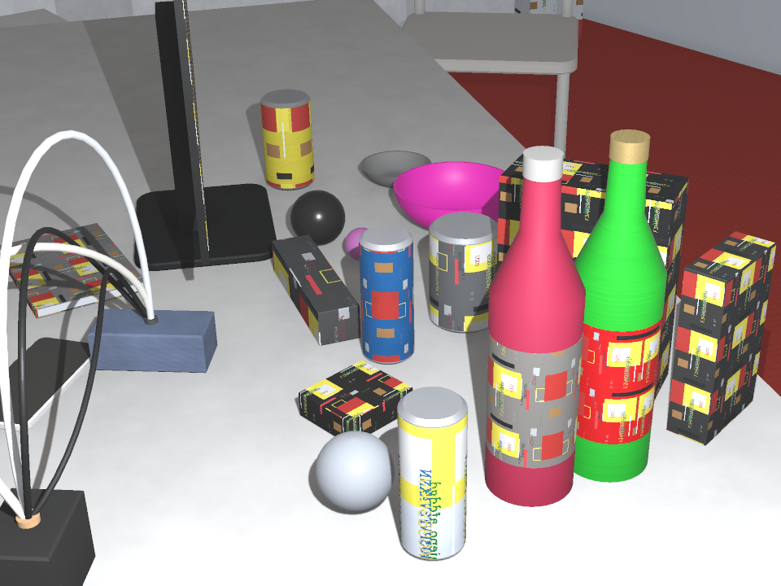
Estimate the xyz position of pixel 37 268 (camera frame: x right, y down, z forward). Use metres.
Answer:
(-0.409, -0.028, 1.368)

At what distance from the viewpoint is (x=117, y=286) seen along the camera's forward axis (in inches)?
46.58

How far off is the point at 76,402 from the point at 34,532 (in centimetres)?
28.8

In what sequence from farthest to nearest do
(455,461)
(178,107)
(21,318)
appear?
1. (178,107)
2. (455,461)
3. (21,318)

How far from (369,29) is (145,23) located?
451 mm

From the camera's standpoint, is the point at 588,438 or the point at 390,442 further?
the point at 390,442

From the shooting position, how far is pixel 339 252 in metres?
1.416

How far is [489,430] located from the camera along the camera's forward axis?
982 mm

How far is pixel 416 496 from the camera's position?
35.45 inches

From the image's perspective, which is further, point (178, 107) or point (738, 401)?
point (178, 107)

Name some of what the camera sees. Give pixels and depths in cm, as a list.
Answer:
- can [432, 472]: 88.6 cm
- ball [318, 216]: 139.2 cm

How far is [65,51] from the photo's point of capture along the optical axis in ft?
7.120

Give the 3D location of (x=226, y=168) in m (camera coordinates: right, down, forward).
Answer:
(-0.230, -0.175, 1.659)

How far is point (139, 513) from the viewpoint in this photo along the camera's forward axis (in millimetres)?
991

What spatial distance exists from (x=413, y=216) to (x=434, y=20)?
169.5cm

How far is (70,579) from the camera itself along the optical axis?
88.4 cm

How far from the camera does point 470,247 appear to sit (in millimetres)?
1190

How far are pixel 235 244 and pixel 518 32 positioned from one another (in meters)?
1.674
